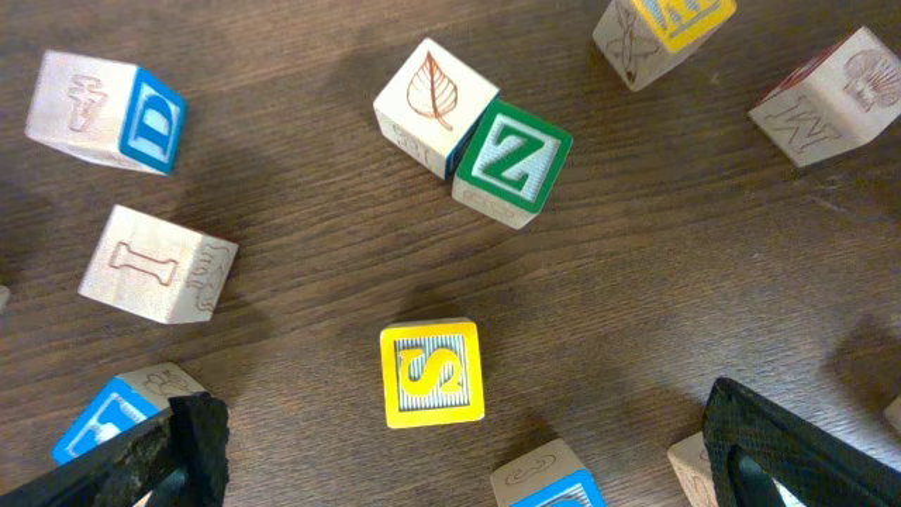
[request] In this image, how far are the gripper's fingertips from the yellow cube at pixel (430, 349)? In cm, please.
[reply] Close to 5.0 cm.
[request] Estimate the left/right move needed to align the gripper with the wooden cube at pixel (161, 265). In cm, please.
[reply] About 9.3 cm to the left.
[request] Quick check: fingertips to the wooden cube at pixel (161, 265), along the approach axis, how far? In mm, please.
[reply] About 60 mm.
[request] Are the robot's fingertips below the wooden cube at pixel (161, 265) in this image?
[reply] Yes.
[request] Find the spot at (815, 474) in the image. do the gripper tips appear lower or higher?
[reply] In the image, the gripper tips appear higher than the spot at (815, 474).
